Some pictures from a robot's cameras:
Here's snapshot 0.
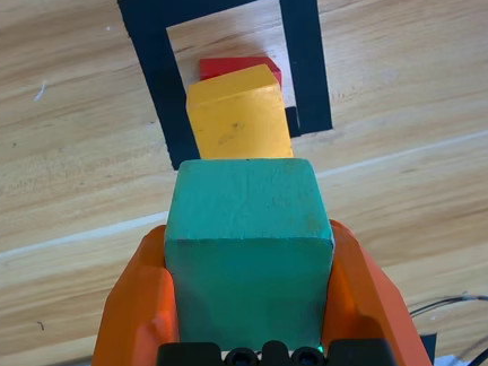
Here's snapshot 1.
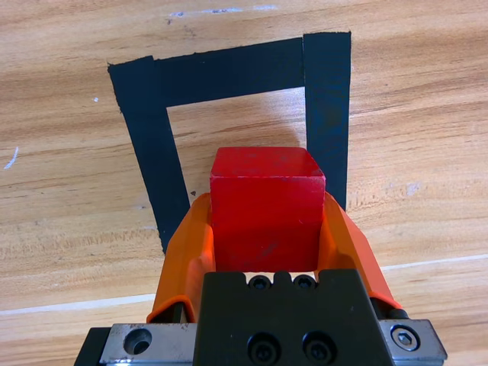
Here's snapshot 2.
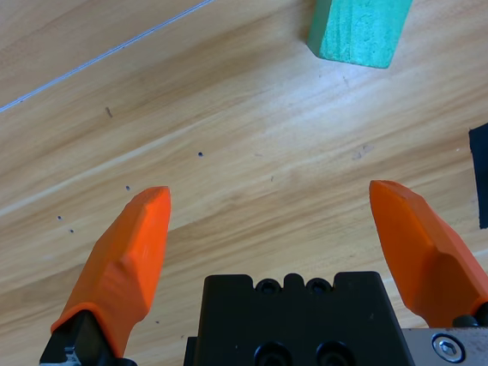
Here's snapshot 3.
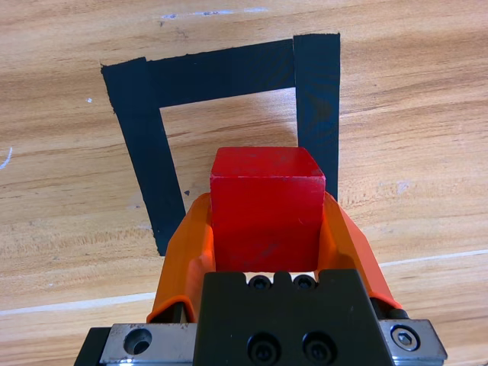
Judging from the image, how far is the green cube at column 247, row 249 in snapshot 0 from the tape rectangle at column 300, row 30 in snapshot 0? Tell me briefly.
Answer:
They're about 18.0 cm apart.
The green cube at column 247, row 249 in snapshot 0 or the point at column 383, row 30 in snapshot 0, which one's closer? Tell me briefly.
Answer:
Going with the green cube at column 247, row 249 in snapshot 0.
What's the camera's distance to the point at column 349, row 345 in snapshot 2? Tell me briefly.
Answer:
Roughly 6.2 cm.
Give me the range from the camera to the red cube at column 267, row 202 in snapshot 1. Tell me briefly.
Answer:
That's 11.0 cm.
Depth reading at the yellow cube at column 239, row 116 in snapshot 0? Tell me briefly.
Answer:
Around 18.8 cm.
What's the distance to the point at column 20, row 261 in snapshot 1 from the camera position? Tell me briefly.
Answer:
It's about 17.0 cm away.
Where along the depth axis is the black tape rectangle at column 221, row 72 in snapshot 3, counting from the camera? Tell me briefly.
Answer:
It's roughly 13.1 cm from the lens.
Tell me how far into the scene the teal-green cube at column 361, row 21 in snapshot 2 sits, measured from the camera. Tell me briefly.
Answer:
The camera is 16.8 cm from the teal-green cube at column 361, row 21 in snapshot 2.
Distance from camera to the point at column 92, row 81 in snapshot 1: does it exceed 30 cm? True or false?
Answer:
false
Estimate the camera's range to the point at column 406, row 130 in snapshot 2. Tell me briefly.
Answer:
It's 24.4 cm away.
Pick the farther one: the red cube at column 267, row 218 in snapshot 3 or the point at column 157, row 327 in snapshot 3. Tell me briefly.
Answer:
The red cube at column 267, row 218 in snapshot 3.
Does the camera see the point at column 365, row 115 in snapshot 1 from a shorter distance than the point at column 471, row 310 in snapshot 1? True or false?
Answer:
true
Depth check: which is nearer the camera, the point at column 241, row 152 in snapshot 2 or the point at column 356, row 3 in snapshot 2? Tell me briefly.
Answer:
The point at column 356, row 3 in snapshot 2, it seems.
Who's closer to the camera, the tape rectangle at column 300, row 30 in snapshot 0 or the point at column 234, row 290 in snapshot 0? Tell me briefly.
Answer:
It's the point at column 234, row 290 in snapshot 0.
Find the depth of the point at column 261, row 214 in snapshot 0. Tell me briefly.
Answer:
Close to 11.1 cm.
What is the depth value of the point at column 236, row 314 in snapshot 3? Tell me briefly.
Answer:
It's 6.9 cm away.
